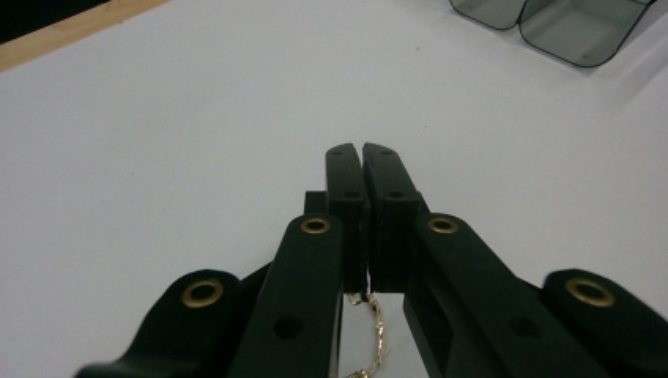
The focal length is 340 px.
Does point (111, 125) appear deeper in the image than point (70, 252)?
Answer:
Yes
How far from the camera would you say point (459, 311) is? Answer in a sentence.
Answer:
Looking through the camera, point (459, 311) is about 60 mm away.
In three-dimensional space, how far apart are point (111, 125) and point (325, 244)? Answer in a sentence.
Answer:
From point (111, 125) to point (325, 244) it is 230 mm.
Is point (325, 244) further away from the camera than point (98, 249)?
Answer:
No
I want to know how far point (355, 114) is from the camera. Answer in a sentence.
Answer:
The distance from the camera to point (355, 114) is 217 mm.
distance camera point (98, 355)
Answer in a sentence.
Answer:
The distance from the camera to point (98, 355) is 155 mm.
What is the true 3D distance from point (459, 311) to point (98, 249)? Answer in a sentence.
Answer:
The distance of point (459, 311) from point (98, 249) is about 194 mm.
